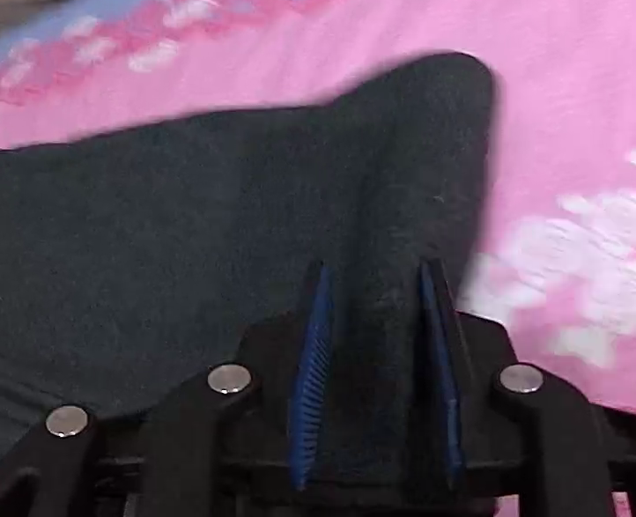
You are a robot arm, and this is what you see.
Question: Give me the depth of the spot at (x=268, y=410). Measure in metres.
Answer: 0.084 m from the camera.

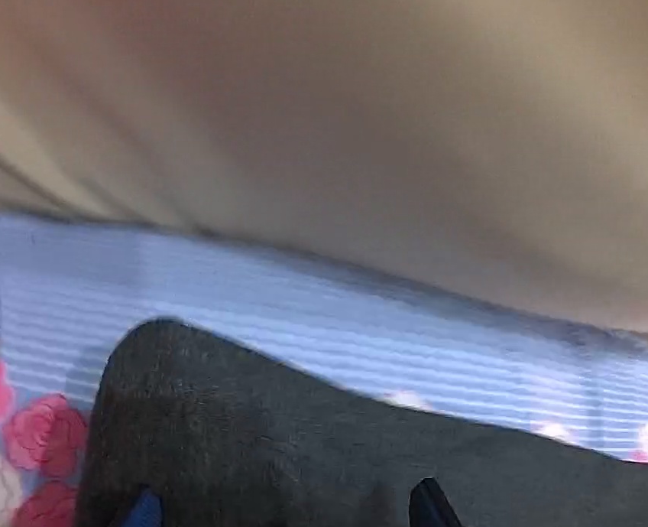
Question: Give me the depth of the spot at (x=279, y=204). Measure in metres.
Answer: 0.203 m from the camera.

